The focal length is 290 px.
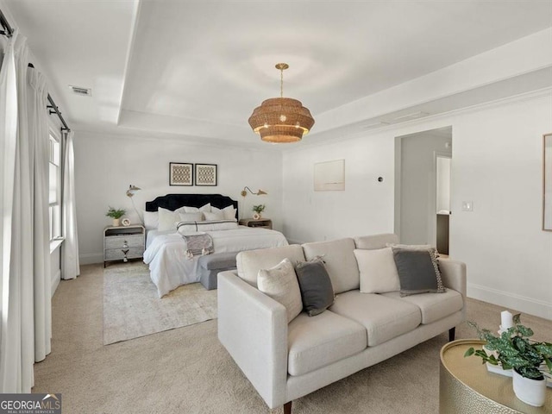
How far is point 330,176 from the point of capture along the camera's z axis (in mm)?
5934

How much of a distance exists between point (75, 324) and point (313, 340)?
257 centimetres

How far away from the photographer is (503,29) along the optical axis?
2.46 meters

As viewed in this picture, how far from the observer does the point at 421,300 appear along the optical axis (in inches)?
91.2

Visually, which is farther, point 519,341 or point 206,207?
point 206,207

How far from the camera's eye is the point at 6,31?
1805 millimetres

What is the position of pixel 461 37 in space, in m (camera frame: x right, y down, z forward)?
(1.65, -1.51, 2.58)

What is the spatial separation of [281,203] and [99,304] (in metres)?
4.82

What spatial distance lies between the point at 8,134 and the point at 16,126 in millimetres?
67

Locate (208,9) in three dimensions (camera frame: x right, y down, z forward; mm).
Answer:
(-511, -1495, 2182)

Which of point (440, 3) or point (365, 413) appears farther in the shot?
point (440, 3)

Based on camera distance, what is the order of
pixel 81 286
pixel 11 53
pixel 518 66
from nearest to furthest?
pixel 11 53
pixel 518 66
pixel 81 286

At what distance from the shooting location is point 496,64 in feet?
9.11

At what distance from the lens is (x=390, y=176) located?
4.77m

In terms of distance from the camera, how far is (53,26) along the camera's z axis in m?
2.02

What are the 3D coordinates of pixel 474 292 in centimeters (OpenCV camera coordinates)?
(253, 109, 367)

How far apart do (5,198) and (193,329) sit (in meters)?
1.85

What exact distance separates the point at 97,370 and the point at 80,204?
406cm

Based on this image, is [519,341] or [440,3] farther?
[440,3]

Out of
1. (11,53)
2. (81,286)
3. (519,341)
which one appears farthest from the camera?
(81,286)

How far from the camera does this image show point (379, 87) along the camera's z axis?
12.3 ft

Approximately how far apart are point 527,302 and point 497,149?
176 centimetres

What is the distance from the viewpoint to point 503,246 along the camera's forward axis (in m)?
3.41
